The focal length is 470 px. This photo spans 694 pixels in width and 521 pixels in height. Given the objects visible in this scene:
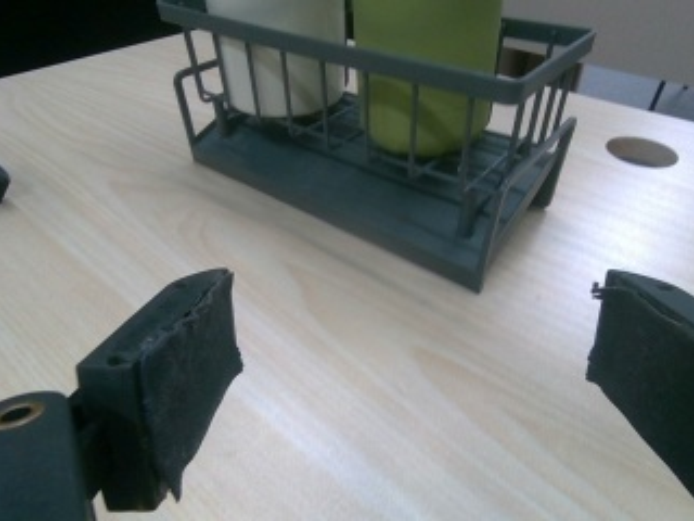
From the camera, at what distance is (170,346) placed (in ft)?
0.239

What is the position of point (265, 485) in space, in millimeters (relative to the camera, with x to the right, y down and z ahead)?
(-29, 80, 168)

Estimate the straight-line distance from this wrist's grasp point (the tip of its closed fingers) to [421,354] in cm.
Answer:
10.4

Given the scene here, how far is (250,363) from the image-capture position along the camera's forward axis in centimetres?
20.9

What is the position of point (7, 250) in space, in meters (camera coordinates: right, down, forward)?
(-0.194, -0.006, 0.278)

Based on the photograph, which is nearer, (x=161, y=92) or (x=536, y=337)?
(x=536, y=337)

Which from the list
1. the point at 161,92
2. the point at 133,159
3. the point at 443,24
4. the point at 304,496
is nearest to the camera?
the point at 304,496

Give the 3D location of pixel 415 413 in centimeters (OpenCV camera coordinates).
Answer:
(2.7, 6.1, 18.6)

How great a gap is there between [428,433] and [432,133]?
5.46 inches

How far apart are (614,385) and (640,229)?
0.737 feet

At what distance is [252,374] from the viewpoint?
204 mm

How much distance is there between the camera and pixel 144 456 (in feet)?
0.222

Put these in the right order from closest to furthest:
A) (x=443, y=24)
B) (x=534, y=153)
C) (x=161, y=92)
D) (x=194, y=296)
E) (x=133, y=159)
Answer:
1. (x=194, y=296)
2. (x=443, y=24)
3. (x=534, y=153)
4. (x=133, y=159)
5. (x=161, y=92)

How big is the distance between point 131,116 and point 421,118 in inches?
11.60

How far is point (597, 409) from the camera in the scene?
0.602 feet

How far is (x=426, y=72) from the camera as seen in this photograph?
7.42 inches

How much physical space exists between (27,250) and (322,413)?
0.205 metres

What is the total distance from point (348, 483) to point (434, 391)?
5.1 cm

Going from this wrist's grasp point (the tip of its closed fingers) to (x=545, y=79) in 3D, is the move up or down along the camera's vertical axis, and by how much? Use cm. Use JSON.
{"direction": "up", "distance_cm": 8.1}

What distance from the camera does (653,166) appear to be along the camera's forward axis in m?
0.327

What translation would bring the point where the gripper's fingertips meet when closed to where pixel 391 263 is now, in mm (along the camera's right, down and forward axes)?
(10, -5, 142)

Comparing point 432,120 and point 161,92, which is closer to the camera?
point 432,120

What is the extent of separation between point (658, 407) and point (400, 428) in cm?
11.6

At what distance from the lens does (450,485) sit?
0.164 meters

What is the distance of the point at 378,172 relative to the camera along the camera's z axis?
27.9cm

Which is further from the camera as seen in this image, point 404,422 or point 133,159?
point 133,159

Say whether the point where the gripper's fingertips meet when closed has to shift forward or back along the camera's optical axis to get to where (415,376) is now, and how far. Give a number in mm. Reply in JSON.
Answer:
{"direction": "forward", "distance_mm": 88}
